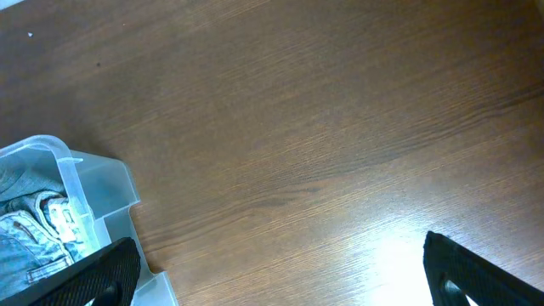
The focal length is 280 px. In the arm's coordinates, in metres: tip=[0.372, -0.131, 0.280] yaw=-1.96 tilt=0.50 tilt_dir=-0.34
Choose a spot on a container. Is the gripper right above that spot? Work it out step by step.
Container: pixel (95, 177)
Spot straight below the gripper: (275, 191)
Gap right in the picture ≈ -0.194 m
Gap up in the picture ≈ 0.021 m
Picture right, in the arm's axes = (cos(yaw), sin(yaw)) = (cos(-1.96), sin(-1.96)) = (-0.379, -0.925)
Picture up, in the arm's axes = (-sin(yaw), cos(yaw)) = (0.925, -0.379)
Move = gap right × picture right + gap up × picture up = -0.194 × (-0.379, -0.925) + 0.021 × (0.925, -0.379) = (0.093, 0.171) m
Target = tip + move = (0.372, -0.131) + (0.093, 0.171) = (0.465, 0.040) m
Distance to move = √(0.093² + 0.171²) = 0.195 m
Lined up (within 0.02 m)? 0.195 ≥ 0.02, so no
